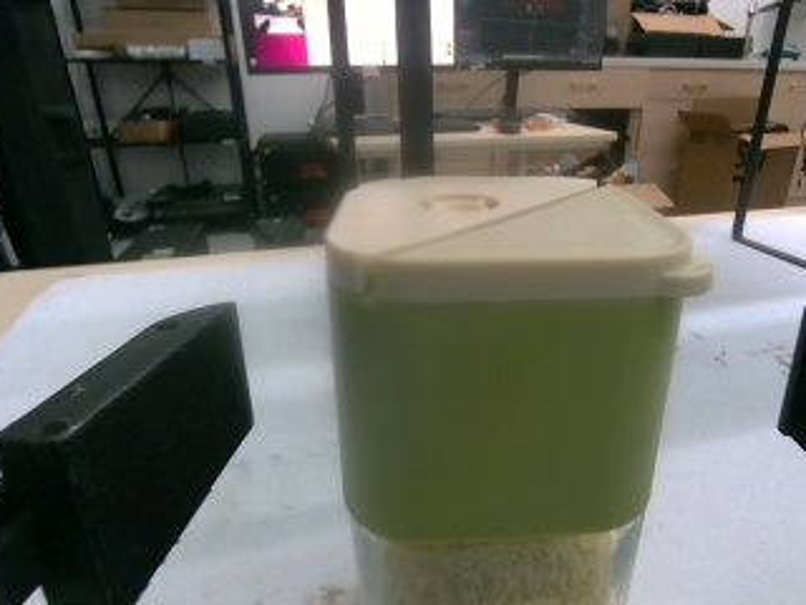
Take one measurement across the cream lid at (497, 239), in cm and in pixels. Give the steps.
True span ≈ 5.6 cm
Opposite edges: (328, 239), (686, 239)
Span in pixels = 686 - 328 = 358 px
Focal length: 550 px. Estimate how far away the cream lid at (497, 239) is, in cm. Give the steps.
Distance from the camera = focal length · true span / span in pixels = 550 · 5.6 / 358 = 8.6 cm
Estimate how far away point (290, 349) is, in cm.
31.1
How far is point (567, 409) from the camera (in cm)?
8.7
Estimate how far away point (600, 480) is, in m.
0.093
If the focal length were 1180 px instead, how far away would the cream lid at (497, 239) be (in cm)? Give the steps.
Distance from the camera = focal length · true span / span in pixels = 1180 · 5.6 / 358 = 18.5 cm
